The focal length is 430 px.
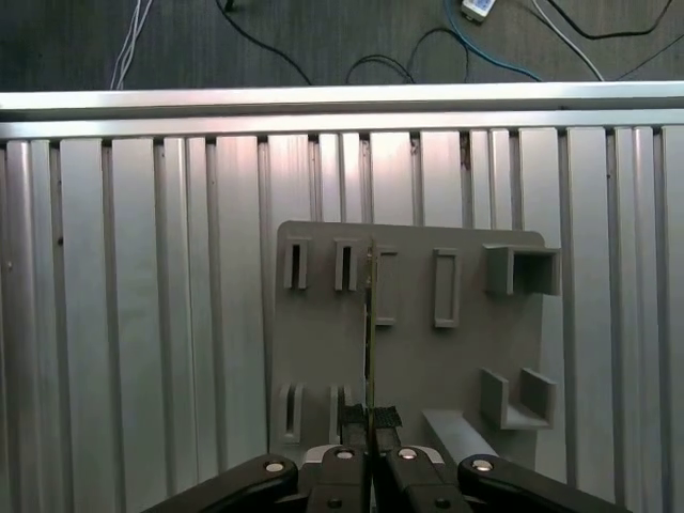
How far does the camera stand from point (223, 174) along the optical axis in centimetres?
32.6

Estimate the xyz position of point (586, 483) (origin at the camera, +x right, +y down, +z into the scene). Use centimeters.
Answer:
(19.7, 17.7, 33.6)

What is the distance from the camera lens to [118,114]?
12.76 inches

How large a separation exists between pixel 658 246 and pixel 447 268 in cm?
18.2

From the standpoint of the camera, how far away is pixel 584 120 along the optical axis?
1.098ft

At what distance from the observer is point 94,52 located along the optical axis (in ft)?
3.751

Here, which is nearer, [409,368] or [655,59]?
[409,368]

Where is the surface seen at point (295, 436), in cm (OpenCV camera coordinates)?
(-3.2, 12.3, 29.8)

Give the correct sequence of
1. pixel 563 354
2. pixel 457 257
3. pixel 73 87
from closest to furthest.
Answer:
pixel 457 257 < pixel 563 354 < pixel 73 87

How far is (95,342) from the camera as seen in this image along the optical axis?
321mm

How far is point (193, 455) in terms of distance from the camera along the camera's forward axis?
32.5 centimetres

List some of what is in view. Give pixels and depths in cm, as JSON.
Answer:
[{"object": "holder blocks", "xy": [445, 290], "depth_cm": 31.5}, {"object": "slatted bench", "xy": [128, 320], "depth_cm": 32.2}]

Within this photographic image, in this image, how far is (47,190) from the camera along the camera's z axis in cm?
32.1

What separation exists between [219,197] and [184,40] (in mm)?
1048

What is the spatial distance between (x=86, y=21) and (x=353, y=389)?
1320 mm

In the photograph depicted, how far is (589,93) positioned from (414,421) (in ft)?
0.961

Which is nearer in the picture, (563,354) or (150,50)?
(563,354)

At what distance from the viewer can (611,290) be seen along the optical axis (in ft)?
1.115
